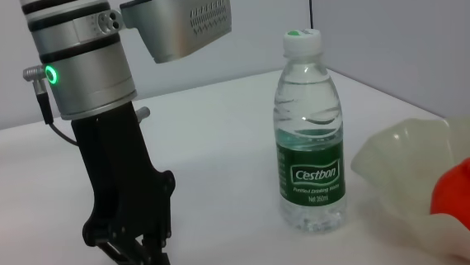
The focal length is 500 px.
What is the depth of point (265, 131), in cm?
67.9
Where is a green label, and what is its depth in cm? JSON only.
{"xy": [311, 175], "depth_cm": 43.0}
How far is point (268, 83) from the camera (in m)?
0.875
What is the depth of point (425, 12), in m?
0.648
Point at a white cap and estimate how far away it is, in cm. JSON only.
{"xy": [300, 43], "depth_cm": 41.1}
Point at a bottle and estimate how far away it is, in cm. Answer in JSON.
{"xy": [307, 109], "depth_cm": 42.2}
